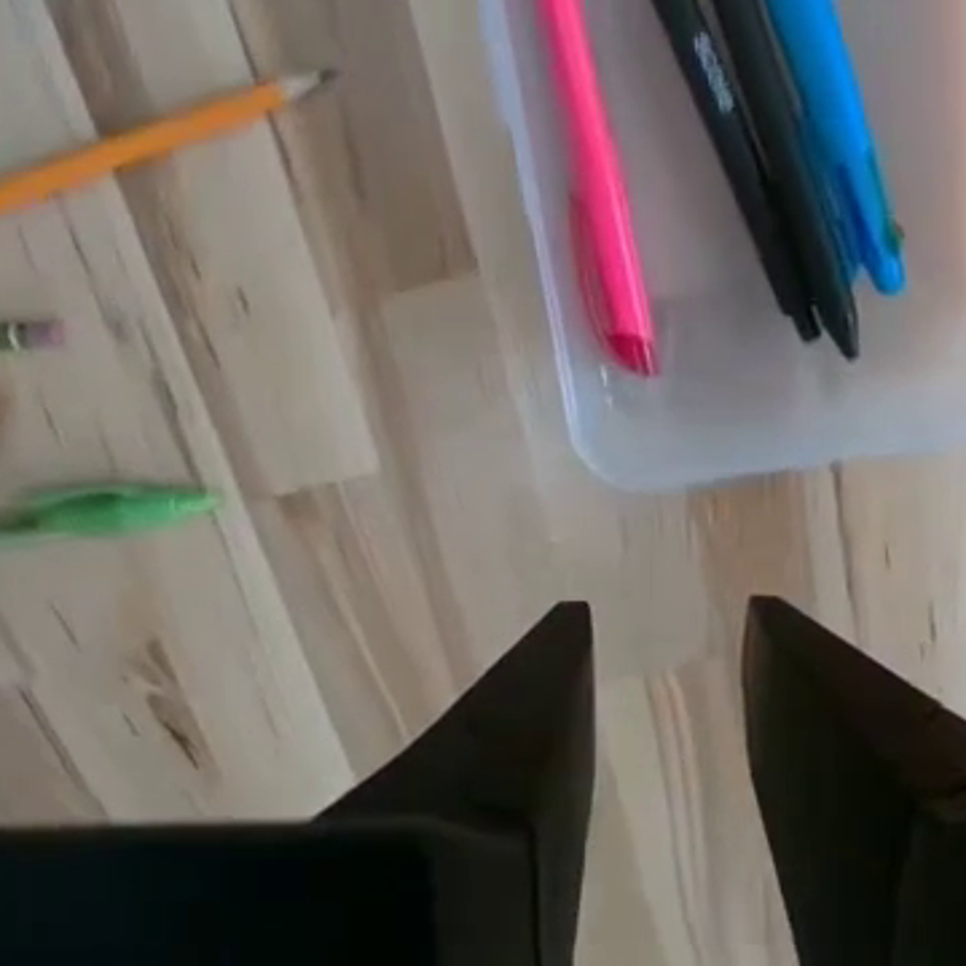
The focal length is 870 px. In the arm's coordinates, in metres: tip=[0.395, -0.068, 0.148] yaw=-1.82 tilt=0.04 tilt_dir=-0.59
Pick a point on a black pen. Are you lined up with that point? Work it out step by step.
Black pen: pixel (699, 49)
Spot straight below the gripper: (611, 388)
Error right in the image ≈ 0.020 m
Error up in the image ≈ 0.085 m
Image right, in the arm's axes = (cos(yaw), sin(yaw)) = (cos(-1.82), sin(-1.82)) = (-0.247, -0.969)
Image up, in the arm's axes = (-sin(yaw), cos(yaw)) = (0.969, -0.247)
Move = error right × image right + error up × image up = 0.020 × (-0.247, -0.969) + 0.085 × (0.969, -0.247) = (0.077, -0.040) m
Goal = tip + move = (0.395, -0.068) + (0.077, -0.040) = (0.472, -0.108) m
Length of the move = √(0.077² + (-0.040)²) = 0.087 m
Lined up (within 0.02 m)? 0.087 ≥ 0.02, so no
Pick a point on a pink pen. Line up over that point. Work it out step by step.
Pink pen: pixel (607, 256)
Spot straight below the gripper: (611, 388)
Error right in the image ≈ -0.001 m
Error up in the image ≈ 0.037 m
Image right, in the arm's axes = (cos(yaw), sin(yaw)) = (cos(-1.82), sin(-1.82)) = (-0.247, -0.969)
Image up, in the arm's axes = (-sin(yaw), cos(yaw)) = (0.969, -0.247)
Move = error right × image right + error up × image up = -0.001 × (-0.247, -0.969) + 0.037 × (0.969, -0.247) = (0.036, -0.008) m
Goal = tip + move = (0.395, -0.068) + (0.036, -0.008) = (0.431, -0.076) m
Length of the move = √(0.036² + (-0.008)²) = 0.037 m
Lined up to begin with (within 0.02 m)? 0.037 ≥ 0.02, so no
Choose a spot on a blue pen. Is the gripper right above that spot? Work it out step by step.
Blue pen: pixel (860, 216)
Spot straight below the gripper: (611, 388)
Error right in the image ≈ 0.062 m
Error up in the image ≈ 0.048 m
Image right, in the arm's axes = (cos(yaw), sin(yaw)) = (cos(-1.82), sin(-1.82)) = (-0.247, -0.969)
Image up, in the arm's axes = (-sin(yaw), cos(yaw)) = (0.969, -0.247)
Move = error right × image right + error up × image up = 0.062 × (-0.247, -0.969) + 0.048 × (0.969, -0.247) = (0.031, -0.072) m
Goal = tip + move = (0.395, -0.068) + (0.031, -0.072) = (0.426, -0.140) m
Length of the move = √(0.031² + (-0.072)²) = 0.078 m
Lined up (within 0.02 m)? 0.078 ≥ 0.02, so no
